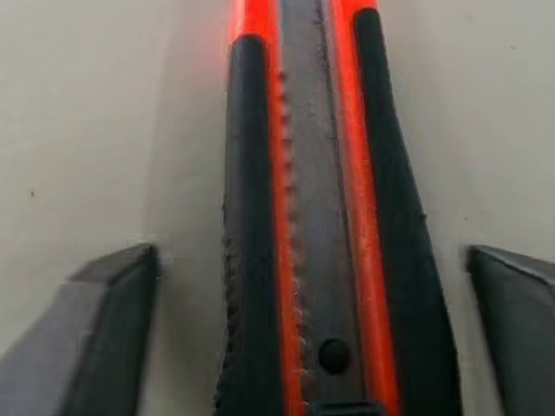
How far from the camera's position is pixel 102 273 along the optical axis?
8.7 centimetres

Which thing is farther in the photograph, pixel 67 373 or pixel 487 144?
pixel 487 144

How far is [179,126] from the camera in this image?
4.37 inches

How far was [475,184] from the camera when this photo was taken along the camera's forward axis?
0.110m

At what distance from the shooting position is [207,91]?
11.5 centimetres

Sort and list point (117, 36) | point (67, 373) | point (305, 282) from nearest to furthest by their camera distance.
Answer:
1. point (67, 373)
2. point (305, 282)
3. point (117, 36)

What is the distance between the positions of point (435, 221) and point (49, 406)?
74 millimetres

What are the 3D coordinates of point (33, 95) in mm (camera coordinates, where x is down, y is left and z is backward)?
(-21, 46, -111)

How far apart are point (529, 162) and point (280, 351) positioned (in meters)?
0.062

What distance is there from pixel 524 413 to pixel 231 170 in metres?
0.058

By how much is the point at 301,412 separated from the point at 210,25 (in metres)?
0.078

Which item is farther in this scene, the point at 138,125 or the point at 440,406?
the point at 138,125

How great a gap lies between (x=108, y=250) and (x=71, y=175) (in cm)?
1.6

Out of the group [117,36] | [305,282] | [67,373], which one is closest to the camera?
[67,373]

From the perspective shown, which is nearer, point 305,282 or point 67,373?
point 67,373

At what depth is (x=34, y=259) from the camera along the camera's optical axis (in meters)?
0.099

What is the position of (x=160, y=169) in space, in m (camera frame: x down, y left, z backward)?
(-0.007, 0.021, -0.108)

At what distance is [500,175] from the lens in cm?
11.0

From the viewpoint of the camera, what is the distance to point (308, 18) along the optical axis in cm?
11.8

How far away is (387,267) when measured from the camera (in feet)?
0.291

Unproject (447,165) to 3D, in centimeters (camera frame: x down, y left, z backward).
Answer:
(-0.8, -3.2, -11.2)

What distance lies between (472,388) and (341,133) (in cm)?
4.9

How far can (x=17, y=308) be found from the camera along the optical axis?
9.6 centimetres
